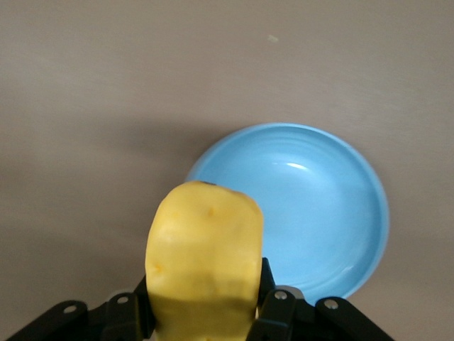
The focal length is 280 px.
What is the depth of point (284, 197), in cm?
26.9
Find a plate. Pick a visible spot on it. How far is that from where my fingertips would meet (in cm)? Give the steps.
Where the fingertips would meet: pixel (210, 271), depth ~ 16.4 cm
Plate: pixel (317, 192), depth ~ 26.3 cm
Ahead = object depth - fingertip depth = 26.3 - 16.4 = 9.9 cm
Right of the fingertips ~ 9.6 cm
Down from the fingertips ~ -4.0 cm
Straight-line distance = sqrt(ahead**2 + right**2 + down**2) = sqrt(9.9**2 + 9.6**2 + (-4.0)**2) = 14.4 cm
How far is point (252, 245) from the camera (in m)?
0.125
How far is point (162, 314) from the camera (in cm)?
12.1
